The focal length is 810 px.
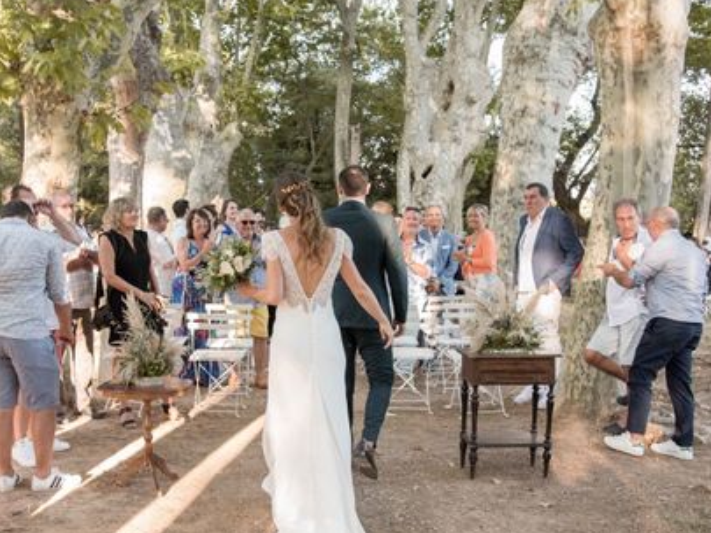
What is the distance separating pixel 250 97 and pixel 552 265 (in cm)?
1734

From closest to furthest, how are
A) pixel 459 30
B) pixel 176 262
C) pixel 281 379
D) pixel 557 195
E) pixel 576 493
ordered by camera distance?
pixel 281 379 → pixel 576 493 → pixel 176 262 → pixel 459 30 → pixel 557 195

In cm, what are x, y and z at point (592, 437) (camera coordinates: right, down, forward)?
(212, 154, 751)

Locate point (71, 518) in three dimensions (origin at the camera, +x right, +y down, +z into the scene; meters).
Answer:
(-1.84, 1.63, 5.06)

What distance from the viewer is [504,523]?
5.34 meters

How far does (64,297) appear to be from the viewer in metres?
5.50

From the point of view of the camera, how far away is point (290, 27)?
28.3 meters

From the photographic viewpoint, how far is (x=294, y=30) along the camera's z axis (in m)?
29.3

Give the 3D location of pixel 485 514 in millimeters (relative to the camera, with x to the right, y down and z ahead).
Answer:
(862, 1663, 5492)

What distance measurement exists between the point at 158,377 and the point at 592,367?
429 centimetres

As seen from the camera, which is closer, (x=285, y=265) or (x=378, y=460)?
(x=285, y=265)

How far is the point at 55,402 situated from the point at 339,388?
205cm

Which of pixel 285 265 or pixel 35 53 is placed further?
pixel 35 53

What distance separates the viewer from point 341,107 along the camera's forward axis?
21.9 m

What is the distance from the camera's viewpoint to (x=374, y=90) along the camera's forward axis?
35257 mm

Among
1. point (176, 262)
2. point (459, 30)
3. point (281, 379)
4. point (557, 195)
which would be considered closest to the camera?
point (281, 379)

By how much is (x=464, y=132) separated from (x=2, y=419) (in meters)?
14.9

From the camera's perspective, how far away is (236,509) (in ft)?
17.6

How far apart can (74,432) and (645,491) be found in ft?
15.8

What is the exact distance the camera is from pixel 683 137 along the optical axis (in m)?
32.6

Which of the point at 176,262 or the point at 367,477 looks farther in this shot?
the point at 176,262

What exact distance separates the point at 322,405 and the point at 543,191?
15.1ft

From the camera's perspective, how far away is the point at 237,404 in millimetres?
8728
